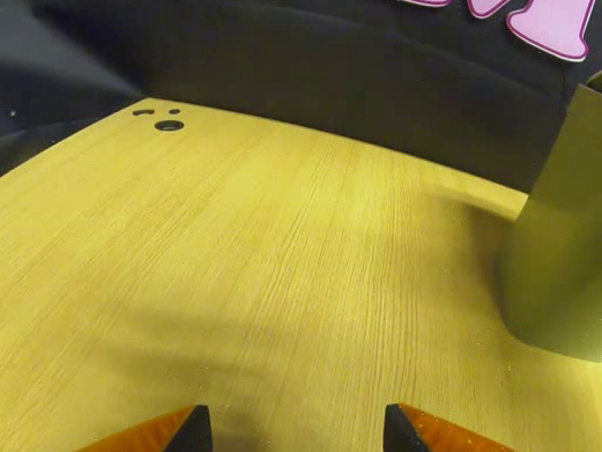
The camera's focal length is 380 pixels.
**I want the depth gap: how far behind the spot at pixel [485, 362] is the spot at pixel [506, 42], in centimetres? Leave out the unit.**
12.9

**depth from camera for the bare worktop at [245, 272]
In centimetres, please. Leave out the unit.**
35.3

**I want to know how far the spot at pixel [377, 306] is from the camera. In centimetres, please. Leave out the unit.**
34.5

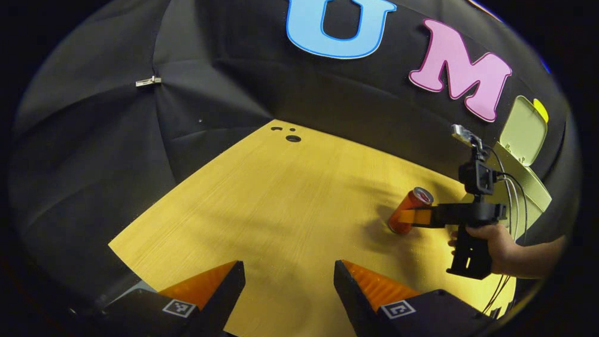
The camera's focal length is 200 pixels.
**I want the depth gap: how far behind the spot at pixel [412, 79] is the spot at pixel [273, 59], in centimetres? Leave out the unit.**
10.2

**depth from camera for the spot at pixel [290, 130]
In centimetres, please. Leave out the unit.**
73.2

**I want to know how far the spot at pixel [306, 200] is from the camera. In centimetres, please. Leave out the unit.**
41.4

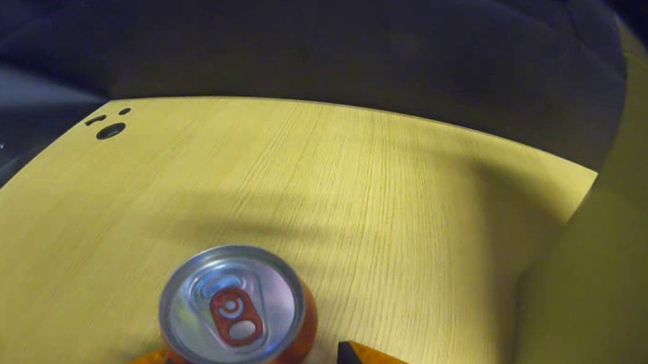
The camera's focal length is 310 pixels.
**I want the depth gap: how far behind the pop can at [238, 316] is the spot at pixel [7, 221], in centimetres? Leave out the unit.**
15.2

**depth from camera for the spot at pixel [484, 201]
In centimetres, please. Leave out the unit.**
30.7

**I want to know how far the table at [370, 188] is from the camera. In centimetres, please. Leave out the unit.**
31.3

